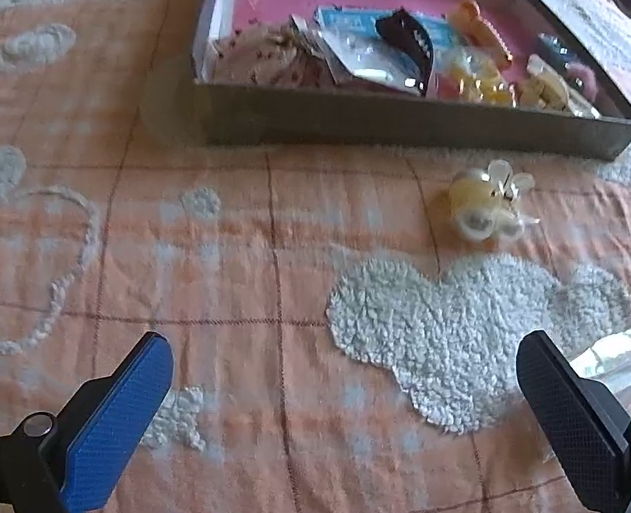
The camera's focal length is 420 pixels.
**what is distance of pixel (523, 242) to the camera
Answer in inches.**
8.3 inches

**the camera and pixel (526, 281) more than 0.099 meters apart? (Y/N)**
Y

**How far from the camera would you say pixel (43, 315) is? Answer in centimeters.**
15.4 centimeters

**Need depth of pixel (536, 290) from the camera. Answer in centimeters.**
20.0 centimeters

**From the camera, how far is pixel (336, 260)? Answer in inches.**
7.4 inches

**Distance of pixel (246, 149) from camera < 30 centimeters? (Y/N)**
Y

